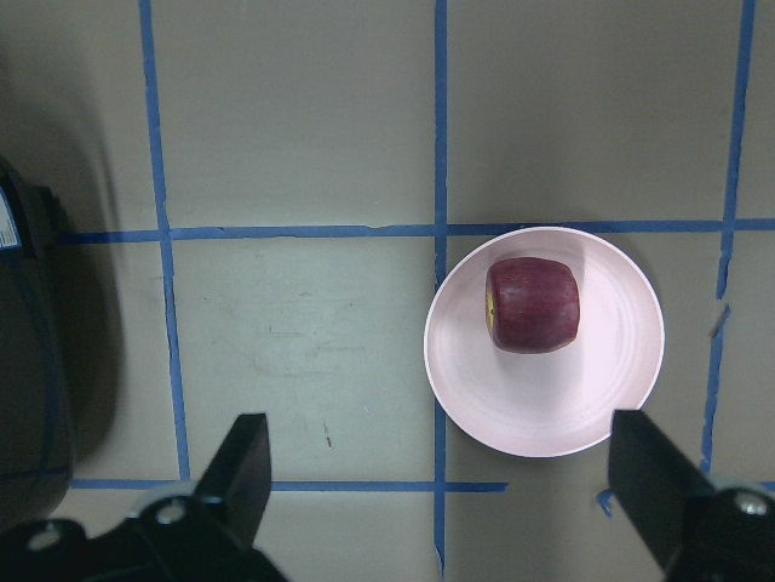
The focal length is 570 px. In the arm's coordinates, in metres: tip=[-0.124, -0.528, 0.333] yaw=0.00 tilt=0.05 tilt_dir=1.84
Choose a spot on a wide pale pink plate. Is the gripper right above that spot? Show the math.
Wide pale pink plate: at (545, 405)
Spot straight below the gripper: (425, 273)
Gap right in the image ≈ 0.106 m
Gap up in the image ≈ -0.120 m
Image right, in the arm's axes = (cos(yaw), sin(yaw)) = (cos(0.00), sin(0.00)) = (1.000, 0.000)
Image up, in the arm's axes = (-sin(yaw), cos(yaw)) = (0.000, 1.000)
Move = gap right × image right + gap up × image up = 0.106 × (1.000, 0.000) + (-0.120) × (0.000, 1.000) = (0.106, -0.120) m
New position = tip + move = (-0.124, -0.528) + (0.106, -0.120) = (-0.018, -0.648) m
Distance to move = √(0.106² + (-0.120)²) = 0.160 m
Lined up (within 0.02 m)? 0.160 ≥ 0.02, so no
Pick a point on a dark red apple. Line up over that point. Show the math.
Dark red apple: at (534, 312)
Spot straight below the gripper: (425, 273)
Gap right in the image ≈ 0.078 m
Gap up in the image ≈ -0.019 m
Image right, in the arm's axes = (cos(yaw), sin(yaw)) = (cos(0.00), sin(0.00)) = (1.000, 0.000)
Image up, in the arm's axes = (-sin(yaw), cos(yaw)) = (0.000, 1.000)
Move = gap right × image right + gap up × image up = 0.078 × (1.000, 0.000) + (-0.019) × (0.000, 1.000) = (0.078, -0.019) m
New position = tip + move = (-0.124, -0.528) + (0.078, -0.019) = (-0.046, -0.547) m
Distance to move = √(0.078² + (-0.019)²) = 0.080 m
Already lined up (within 0.02 m)? 0.080 ≥ 0.02, so no
